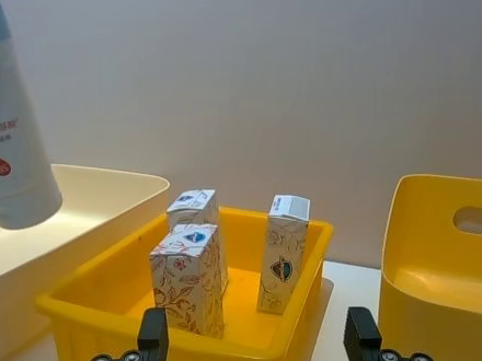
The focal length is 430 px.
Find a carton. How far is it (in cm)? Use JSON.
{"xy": [288, 218], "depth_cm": 37.1}
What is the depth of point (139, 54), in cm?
52.6
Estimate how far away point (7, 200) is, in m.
0.283
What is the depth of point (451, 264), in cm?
47.7
